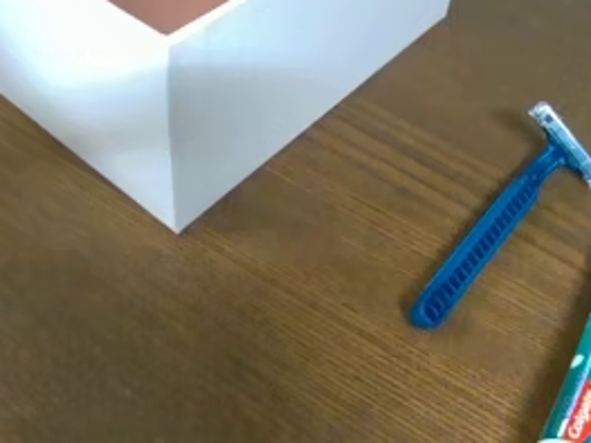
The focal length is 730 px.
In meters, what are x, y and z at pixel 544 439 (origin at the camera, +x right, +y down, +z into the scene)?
(0.076, 0.067, 0.226)

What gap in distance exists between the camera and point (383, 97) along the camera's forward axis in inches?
13.16

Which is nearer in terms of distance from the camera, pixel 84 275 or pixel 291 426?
pixel 291 426

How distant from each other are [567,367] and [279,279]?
0.106 metres

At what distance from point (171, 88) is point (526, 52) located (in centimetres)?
21.3

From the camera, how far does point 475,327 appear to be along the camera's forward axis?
0.875ft

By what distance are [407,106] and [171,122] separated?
0.450 feet

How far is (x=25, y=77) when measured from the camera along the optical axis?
0.925ft

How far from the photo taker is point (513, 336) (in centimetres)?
26.6

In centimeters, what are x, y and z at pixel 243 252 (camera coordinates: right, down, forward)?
(-2.0, 1.2, 27.6)

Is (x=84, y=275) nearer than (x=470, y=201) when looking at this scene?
Yes

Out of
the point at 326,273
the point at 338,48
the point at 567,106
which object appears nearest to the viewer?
the point at 326,273

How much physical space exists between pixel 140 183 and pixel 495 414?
0.149 meters

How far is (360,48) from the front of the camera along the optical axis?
313 mm

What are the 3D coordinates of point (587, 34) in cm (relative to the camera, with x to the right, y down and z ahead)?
(14.8, -9.5, 37.8)

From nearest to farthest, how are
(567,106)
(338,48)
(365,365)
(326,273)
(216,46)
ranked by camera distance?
(216,46) < (365,365) < (326,273) < (338,48) < (567,106)

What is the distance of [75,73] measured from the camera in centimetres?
25.0

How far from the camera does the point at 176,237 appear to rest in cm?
27.7

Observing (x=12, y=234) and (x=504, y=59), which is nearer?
(x=12, y=234)

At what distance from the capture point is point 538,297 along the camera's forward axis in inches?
10.90

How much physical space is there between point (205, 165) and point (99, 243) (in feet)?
0.165

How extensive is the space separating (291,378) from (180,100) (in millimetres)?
99

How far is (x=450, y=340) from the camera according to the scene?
26.2cm
